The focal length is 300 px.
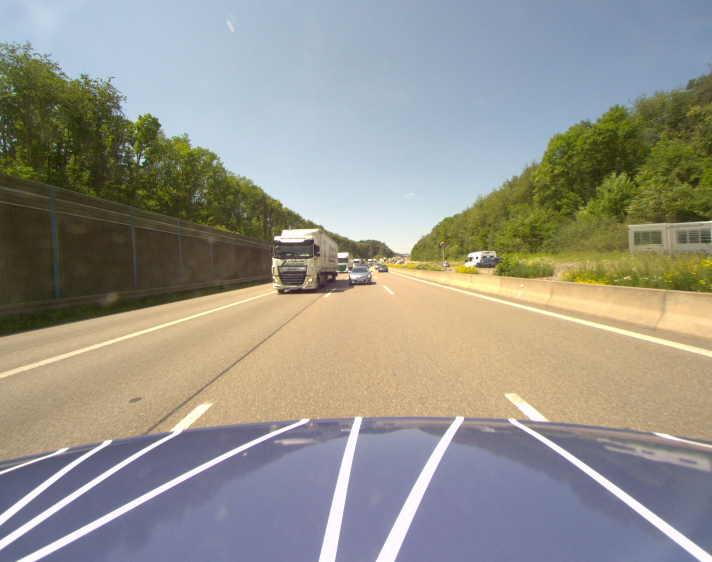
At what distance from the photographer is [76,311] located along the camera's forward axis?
459 inches

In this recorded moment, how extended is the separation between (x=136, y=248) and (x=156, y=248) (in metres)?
1.56

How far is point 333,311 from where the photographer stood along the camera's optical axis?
10942 millimetres

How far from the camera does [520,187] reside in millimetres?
75109

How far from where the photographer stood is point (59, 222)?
38.6 feet

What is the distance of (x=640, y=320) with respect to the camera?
6431 mm

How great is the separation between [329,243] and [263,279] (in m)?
10.2

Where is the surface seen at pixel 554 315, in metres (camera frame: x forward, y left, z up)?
(8.74, -5.79, -1.00)

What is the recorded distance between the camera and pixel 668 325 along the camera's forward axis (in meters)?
5.86

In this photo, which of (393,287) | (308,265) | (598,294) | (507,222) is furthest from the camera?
(507,222)

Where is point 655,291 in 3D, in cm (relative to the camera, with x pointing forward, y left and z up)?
(705, -711, -25)

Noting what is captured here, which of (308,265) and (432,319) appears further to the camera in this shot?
(308,265)

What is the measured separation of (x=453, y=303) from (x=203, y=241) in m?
18.8

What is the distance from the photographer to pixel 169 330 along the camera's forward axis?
865cm

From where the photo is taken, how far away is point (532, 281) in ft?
40.4

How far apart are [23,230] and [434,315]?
14328 mm

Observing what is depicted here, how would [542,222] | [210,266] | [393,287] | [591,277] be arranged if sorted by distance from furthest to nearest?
[542,222] → [210,266] → [393,287] → [591,277]

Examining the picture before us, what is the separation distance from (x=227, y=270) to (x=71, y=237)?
13763mm

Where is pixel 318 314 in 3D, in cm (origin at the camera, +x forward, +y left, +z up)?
(1048, 129, -114)

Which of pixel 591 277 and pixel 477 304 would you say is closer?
pixel 591 277

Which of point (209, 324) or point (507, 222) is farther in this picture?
point (507, 222)

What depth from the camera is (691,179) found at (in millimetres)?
34541

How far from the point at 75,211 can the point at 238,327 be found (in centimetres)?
1004
